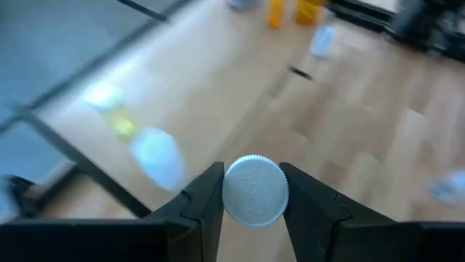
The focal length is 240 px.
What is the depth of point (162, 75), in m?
0.306
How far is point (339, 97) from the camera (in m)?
0.475
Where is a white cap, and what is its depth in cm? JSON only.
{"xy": [256, 190], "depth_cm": 9.0}
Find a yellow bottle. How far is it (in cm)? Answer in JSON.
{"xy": [306, 17], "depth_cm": 35.2}
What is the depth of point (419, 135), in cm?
42.6
